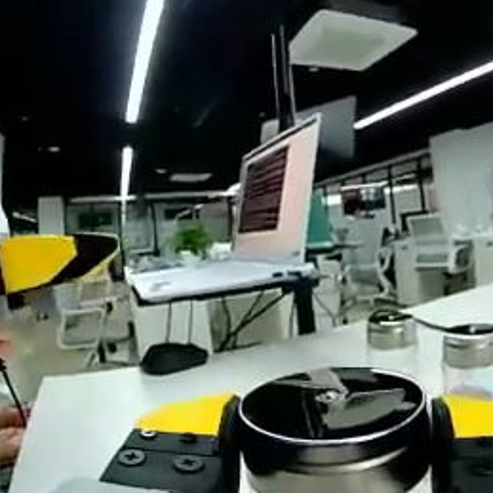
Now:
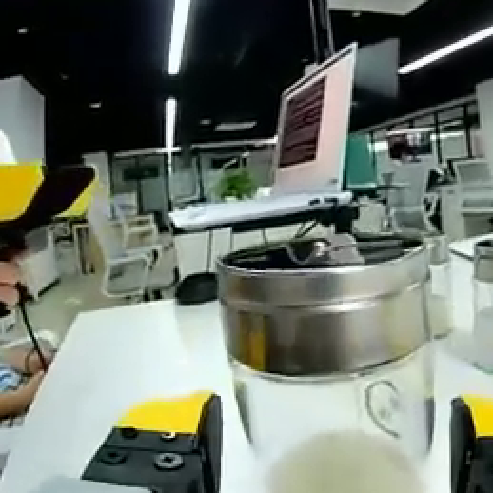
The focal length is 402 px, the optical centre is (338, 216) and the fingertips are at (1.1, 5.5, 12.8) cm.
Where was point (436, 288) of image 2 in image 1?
[405, 369]
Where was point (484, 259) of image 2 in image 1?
[454, 348]
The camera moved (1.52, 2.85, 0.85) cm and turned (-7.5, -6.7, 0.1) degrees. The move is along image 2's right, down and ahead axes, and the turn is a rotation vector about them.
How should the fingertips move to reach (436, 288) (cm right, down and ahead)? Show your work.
Match in image 1: (405, 369)
Lens distortion: too large to triangulate
Depth by eye ≈ 32.7 cm
Right of the camera ≈ 8.3 cm
Down from the camera ≈ 6.0 cm
From the fingertips = (right, down, depth) - fingertips = (8.3, 6.0, 32.7) - (1.1, 5.5, 12.8) = (7.2, 0.5, 19.9) cm
If I closed now, would that point be between the fingertips? no
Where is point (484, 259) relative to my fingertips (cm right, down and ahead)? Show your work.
Match in image 1: (454, 348)
Lens distortion: too large to triangulate
Depth by eye ≈ 25.3 cm
Right of the camera ≈ 9.7 cm
Down from the camera ≈ 2.8 cm
From the fingertips = (right, down, depth) - fingertips = (9.7, 2.8, 25.3) - (1.1, 5.5, 12.8) = (8.6, -2.7, 12.5) cm
If I closed now, would that point be between the fingertips? no
